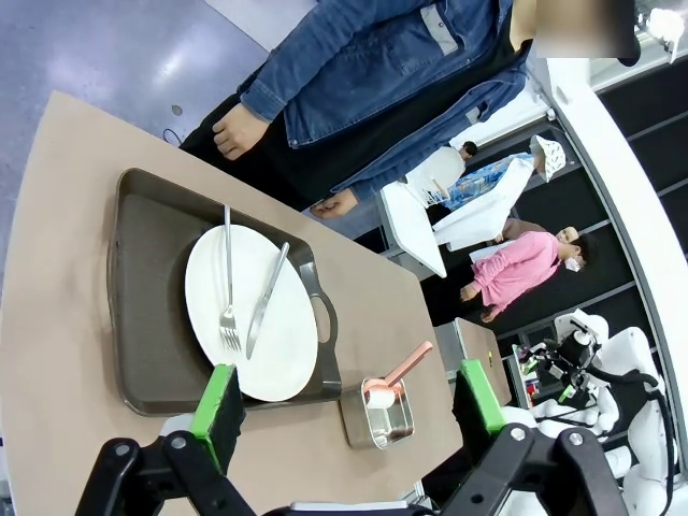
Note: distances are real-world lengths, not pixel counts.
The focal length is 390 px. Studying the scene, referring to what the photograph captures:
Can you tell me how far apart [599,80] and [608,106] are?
340 millimetres

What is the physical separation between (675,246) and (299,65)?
4.097 metres

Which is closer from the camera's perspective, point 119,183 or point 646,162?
point 119,183

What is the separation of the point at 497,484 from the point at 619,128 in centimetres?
480.1

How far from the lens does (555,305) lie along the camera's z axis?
12.882 ft

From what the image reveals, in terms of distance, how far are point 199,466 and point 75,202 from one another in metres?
0.388

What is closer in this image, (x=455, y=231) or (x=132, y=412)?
(x=132, y=412)

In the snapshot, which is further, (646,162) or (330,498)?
(646,162)

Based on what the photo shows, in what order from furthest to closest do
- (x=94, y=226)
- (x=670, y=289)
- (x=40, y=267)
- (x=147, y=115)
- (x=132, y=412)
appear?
(x=670, y=289), (x=147, y=115), (x=94, y=226), (x=132, y=412), (x=40, y=267)

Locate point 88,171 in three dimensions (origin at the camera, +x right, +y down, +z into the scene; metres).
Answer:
(-0.295, -0.108, 0.378)

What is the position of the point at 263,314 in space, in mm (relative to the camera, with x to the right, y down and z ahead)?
(-112, 71, 541)

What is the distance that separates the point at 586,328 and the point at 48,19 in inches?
89.21

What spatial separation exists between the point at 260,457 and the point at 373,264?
64.7cm

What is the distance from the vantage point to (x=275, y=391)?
0.493 m

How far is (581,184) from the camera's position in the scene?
12.514 ft

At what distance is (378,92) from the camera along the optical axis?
2.072ft

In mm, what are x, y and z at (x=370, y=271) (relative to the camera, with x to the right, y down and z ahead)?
(68, 18, 981)

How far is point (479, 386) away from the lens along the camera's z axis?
118 millimetres

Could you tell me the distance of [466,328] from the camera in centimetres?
221.6

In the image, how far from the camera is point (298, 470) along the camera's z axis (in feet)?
1.614

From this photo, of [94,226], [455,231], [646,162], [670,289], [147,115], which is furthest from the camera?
[646,162]

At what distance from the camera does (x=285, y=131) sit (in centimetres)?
72.9

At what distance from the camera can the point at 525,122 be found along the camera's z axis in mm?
4249
